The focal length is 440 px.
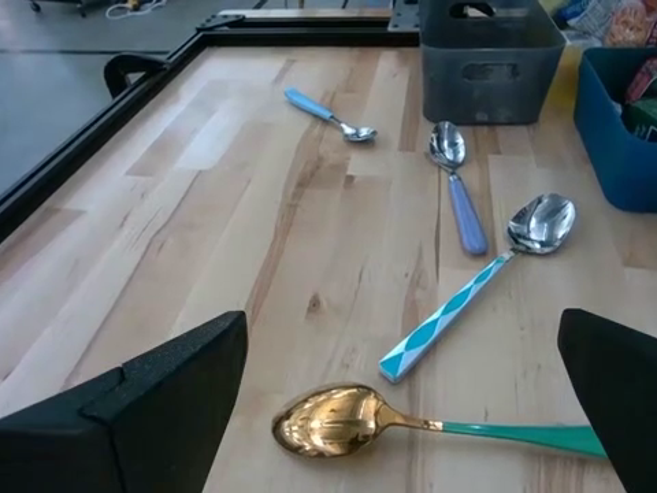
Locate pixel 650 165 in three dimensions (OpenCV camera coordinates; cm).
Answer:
(23.5, -6.0, 30.2)

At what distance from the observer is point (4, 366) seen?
29.8cm

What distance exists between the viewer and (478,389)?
248 millimetres

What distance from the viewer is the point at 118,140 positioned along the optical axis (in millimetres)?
502

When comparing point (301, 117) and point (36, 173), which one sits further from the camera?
point (301, 117)

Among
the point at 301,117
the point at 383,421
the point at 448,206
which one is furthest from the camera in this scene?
the point at 301,117

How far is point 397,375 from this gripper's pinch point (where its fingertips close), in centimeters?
15.4

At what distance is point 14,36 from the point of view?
356.6 cm

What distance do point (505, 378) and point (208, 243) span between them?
0.243 meters

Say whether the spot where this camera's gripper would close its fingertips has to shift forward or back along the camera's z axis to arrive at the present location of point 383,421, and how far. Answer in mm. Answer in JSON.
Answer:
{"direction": "forward", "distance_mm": 121}

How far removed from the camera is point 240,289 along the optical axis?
1.065 ft

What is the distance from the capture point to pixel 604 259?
30.7 cm

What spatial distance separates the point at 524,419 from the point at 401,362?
0.242ft

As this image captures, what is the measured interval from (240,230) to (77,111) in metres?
2.659

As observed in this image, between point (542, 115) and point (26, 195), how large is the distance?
1.677ft

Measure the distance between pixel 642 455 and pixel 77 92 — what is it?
3.227m

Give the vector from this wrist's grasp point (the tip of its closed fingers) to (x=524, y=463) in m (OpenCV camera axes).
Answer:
(0.081, 0.091, 0.108)

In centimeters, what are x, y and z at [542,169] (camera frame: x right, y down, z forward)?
(19.8, -7.1, 39.3)

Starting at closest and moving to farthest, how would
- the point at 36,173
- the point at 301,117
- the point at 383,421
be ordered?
the point at 383,421
the point at 36,173
the point at 301,117

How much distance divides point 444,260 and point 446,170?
0.117m

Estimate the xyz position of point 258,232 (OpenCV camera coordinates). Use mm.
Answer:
(-57, -12, 368)

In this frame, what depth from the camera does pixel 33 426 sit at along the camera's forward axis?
0.191 ft

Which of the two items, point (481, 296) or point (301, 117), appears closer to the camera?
point (481, 296)

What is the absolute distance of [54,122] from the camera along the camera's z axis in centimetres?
249.3

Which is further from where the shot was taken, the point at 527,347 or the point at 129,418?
the point at 527,347

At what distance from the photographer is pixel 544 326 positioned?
27.3 centimetres

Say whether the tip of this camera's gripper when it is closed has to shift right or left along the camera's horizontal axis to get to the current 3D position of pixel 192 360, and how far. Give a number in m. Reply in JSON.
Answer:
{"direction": "left", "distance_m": 0.044}
